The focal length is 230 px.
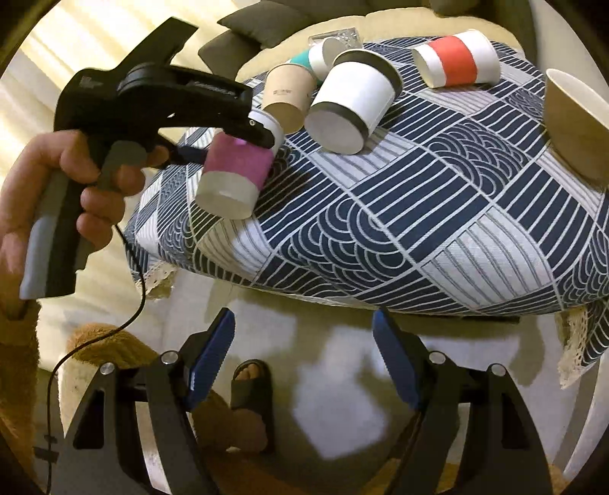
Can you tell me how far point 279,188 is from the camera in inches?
8.29

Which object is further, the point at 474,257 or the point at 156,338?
the point at 156,338

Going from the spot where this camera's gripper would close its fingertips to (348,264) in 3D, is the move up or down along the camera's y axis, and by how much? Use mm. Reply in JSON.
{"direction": "up", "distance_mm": 28}

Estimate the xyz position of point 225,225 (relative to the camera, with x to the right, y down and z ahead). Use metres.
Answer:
(-0.076, -0.026, 0.221)

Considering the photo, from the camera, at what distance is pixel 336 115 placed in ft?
0.493

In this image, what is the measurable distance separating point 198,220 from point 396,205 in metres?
0.210

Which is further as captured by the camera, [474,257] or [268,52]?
[268,52]

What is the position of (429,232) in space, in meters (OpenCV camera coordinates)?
(0.078, -0.012, 0.128)

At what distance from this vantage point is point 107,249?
0.687 m

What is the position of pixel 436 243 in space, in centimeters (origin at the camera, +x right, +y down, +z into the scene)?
(8.1, -0.5, 12.4)

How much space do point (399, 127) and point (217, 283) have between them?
770 millimetres

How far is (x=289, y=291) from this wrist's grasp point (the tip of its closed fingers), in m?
0.122

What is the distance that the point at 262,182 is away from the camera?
0.192 meters

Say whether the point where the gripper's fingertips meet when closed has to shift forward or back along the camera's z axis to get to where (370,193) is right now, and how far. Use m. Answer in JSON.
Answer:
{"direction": "forward", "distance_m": 0.028}

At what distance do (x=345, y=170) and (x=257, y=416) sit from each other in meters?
0.571

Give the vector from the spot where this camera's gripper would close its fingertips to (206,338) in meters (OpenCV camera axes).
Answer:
(-0.041, -0.001, -0.042)

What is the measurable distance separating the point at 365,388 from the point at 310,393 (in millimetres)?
139

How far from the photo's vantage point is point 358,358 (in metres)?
0.497

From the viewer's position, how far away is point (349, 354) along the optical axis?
1.673ft

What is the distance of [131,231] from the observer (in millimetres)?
364

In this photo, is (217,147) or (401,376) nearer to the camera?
(401,376)

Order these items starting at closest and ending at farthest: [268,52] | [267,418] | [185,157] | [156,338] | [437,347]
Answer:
[185,157] < [437,347] < [267,418] < [268,52] < [156,338]

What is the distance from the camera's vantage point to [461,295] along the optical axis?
5.25 inches

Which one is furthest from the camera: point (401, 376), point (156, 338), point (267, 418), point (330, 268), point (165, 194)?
point (156, 338)

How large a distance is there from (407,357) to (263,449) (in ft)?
2.023

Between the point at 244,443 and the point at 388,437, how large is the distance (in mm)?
329

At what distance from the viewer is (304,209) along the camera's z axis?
0.597ft
